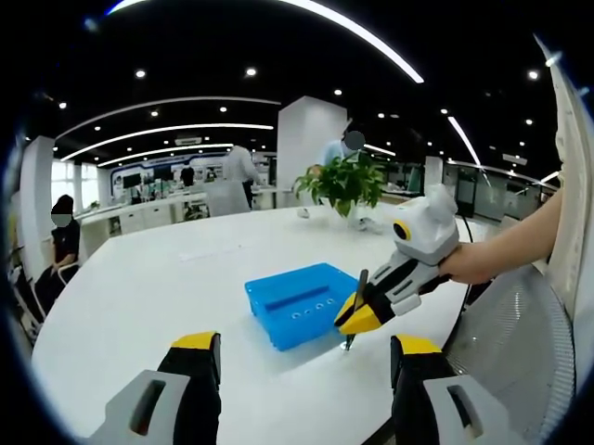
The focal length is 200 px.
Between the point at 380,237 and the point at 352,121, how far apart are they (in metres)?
3.94

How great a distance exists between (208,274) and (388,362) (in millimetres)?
418

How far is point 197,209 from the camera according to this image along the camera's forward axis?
12.751ft

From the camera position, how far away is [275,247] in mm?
620

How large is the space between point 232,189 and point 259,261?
1.52 metres

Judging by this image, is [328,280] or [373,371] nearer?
[373,371]

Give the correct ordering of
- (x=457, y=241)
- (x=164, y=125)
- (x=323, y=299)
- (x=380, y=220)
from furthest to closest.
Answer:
(x=164, y=125) → (x=380, y=220) → (x=323, y=299) → (x=457, y=241)

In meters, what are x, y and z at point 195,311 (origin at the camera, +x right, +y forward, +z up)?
(-0.203, 0.297, -0.125)

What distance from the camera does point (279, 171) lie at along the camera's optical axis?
3.77 metres

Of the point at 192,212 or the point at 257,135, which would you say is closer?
the point at 192,212

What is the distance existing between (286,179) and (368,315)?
12.060 feet

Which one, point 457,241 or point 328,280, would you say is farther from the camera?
point 328,280

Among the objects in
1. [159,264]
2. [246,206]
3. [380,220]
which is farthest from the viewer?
[246,206]

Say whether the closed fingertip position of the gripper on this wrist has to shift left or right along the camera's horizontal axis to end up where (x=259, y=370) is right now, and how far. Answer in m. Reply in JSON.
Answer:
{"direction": "left", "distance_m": 0.064}

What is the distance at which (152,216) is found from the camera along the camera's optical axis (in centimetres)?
195.1

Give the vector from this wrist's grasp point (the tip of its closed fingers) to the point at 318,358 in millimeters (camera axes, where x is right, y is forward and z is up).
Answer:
(11, 111, -96)

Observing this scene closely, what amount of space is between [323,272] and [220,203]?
156.3 centimetres

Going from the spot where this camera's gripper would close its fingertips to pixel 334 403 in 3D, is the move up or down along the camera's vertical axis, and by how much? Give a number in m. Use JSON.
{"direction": "down", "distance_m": 0.119}

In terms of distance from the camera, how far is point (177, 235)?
2.358 ft

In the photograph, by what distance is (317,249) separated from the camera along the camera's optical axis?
607 mm

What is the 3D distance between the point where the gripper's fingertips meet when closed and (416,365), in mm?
67

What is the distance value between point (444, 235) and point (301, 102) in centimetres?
368.4

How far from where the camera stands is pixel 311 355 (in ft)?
0.76

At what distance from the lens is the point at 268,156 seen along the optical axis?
16.015 feet

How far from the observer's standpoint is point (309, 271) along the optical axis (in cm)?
36.5

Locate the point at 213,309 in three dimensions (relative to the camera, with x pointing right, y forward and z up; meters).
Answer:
(-0.171, 0.310, -0.122)

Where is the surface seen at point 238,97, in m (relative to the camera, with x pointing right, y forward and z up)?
(-1.351, 2.864, 2.801)
